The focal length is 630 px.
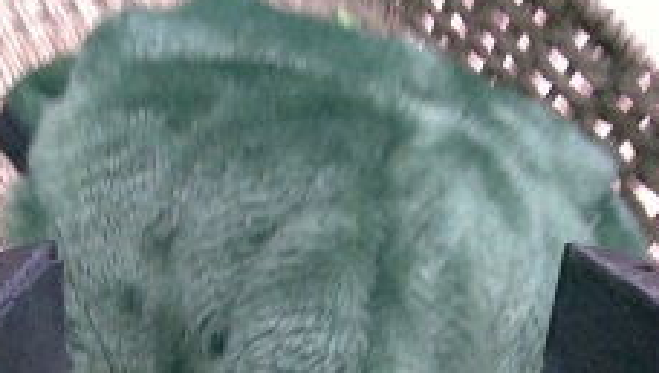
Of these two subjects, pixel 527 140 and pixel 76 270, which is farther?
pixel 527 140

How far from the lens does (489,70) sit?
0.215 m

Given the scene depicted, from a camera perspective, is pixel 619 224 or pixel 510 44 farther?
pixel 510 44

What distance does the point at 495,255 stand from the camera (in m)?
0.125

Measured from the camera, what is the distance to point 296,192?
4.61 inches

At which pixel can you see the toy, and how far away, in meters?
(290, 224), 0.113 meters

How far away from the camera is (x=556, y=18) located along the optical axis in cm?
18.4

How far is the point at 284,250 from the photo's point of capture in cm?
11.0

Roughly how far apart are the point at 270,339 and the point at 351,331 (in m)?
0.013

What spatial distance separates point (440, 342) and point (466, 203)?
2.9 cm

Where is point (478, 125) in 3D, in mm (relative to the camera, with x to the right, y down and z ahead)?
(32, -13, 142)

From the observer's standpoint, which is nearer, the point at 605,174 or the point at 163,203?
the point at 163,203

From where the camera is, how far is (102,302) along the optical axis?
0.113 meters

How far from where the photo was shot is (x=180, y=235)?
115 millimetres

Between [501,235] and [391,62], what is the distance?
0.047m

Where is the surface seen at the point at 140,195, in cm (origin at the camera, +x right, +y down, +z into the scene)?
(-3.7, 0.2, 11.9)

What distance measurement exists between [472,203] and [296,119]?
38 millimetres

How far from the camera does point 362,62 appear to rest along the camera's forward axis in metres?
0.144
